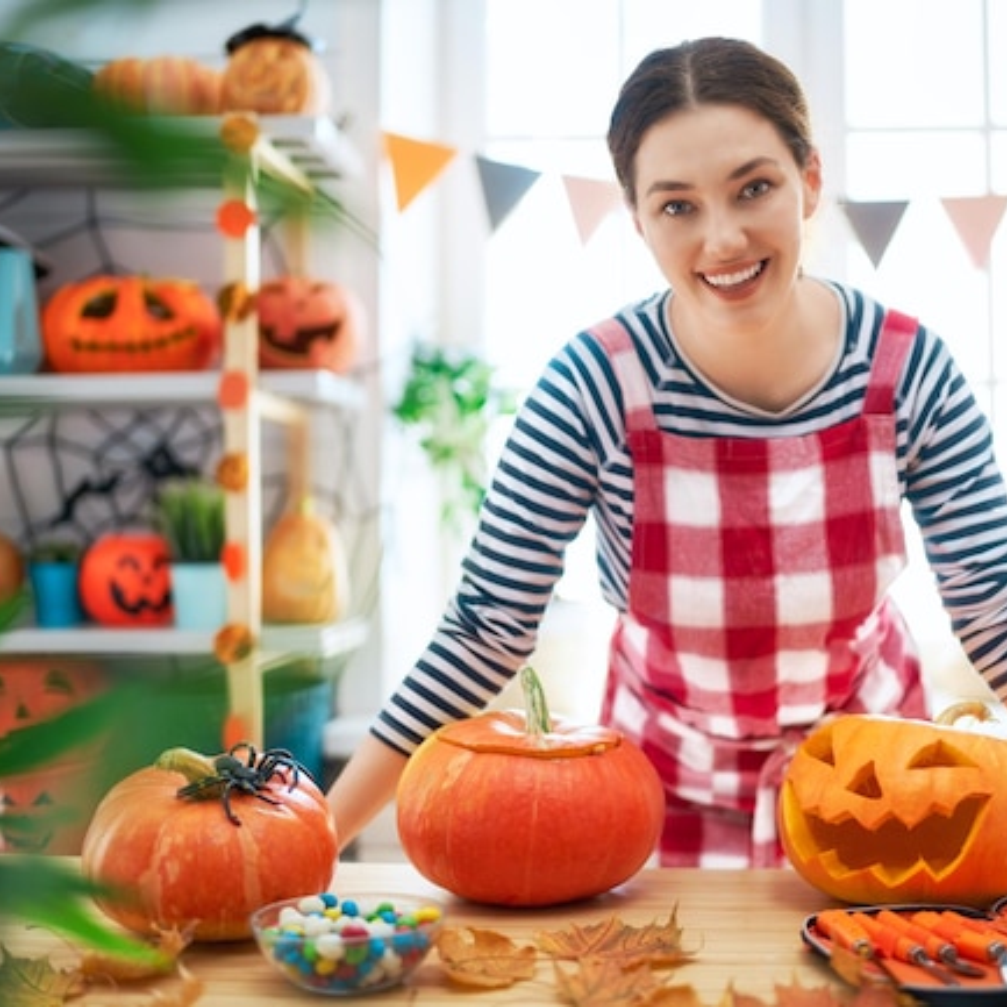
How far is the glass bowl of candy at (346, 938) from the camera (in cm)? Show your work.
Endpoints: (250, 922), (441, 926)
Actual span ≈ 10.6 cm
Apparent span = √((441 - 250)² + (926 - 922)²) = 191 px
Focal length ≈ 1330 px
Distance from the camera = focal length × actual span / apparent span = 1330 × 10.6 / 191 = 73.8 cm
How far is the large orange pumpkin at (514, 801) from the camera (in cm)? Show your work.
Endpoints: (428, 737), (627, 882)
Actual span ≈ 16.9 cm
Apparent span = √((627 - 428)² + (882 - 737)²) = 246 px
Distance from the camera = focal length × actual span / apparent span = 1330 × 16.9 / 246 = 91.4 cm
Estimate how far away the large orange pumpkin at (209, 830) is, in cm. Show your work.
Endpoints: (82, 841), (337, 843)
Actual span ≈ 15.9 cm
Apparent span = √((337 - 82)² + (843 - 841)²) = 255 px
Distance from the camera = focal length × actual span / apparent span = 1330 × 15.9 / 255 = 82.9 cm
